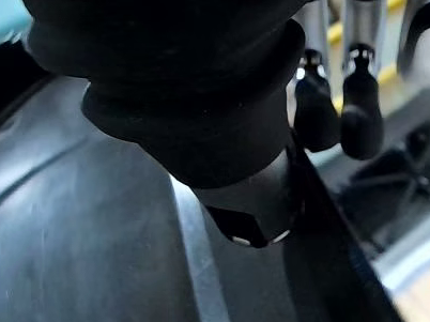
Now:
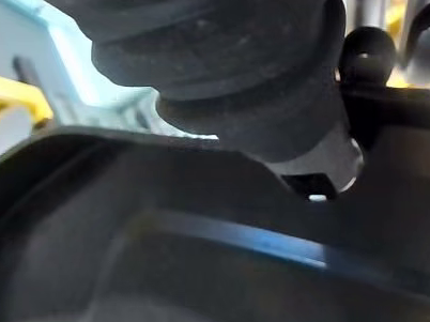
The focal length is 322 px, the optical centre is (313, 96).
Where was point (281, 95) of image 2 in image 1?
on the gripper
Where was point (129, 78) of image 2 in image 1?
on the gripper
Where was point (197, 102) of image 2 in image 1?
on the gripper
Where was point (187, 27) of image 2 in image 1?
on the gripper
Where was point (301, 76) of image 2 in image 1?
on the gripper
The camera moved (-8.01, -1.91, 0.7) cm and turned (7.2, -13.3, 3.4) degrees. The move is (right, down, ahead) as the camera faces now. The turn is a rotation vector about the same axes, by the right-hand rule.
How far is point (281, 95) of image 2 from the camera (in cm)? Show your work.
Match in image 1: it moves with the camera, so can't triangulate
Estimated depth ≈ 6.7 cm
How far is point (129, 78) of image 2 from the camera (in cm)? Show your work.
Match in image 1: it moves with the camera, so can't triangulate
Estimated depth ≈ 6.0 cm
